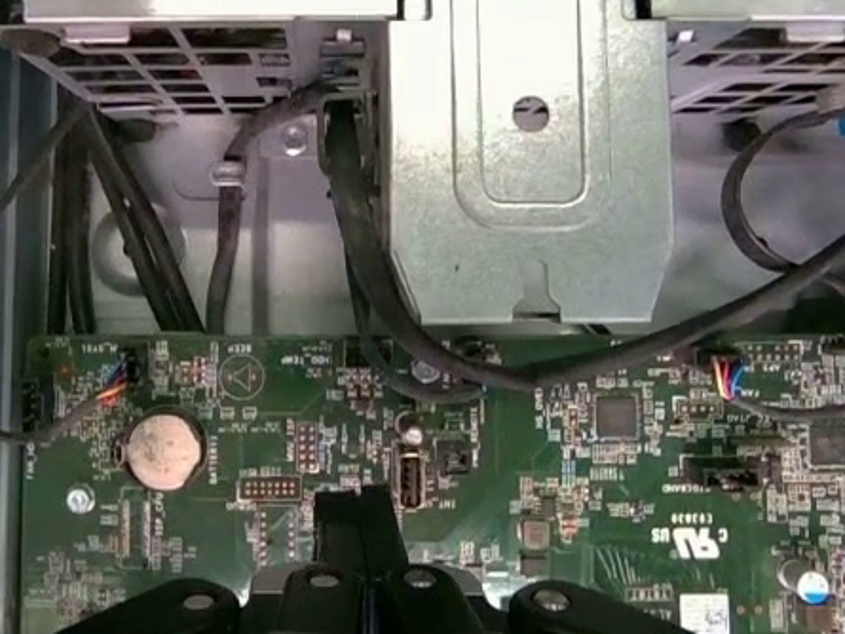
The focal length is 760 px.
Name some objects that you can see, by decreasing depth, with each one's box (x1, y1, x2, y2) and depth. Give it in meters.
- metal screw: [283, 123, 308, 158]; 0.223 m
- black cable: [61, 131, 97, 334]; 0.222 m
- black cable: [80, 112, 188, 332]; 0.218 m
- metal screw: [65, 484, 97, 514]; 0.203 m
- black cable: [346, 258, 482, 404]; 0.201 m
- black cable: [205, 82, 336, 336]; 0.185 m
- metal screw: [534, 588, 570, 613]; 0.100 m

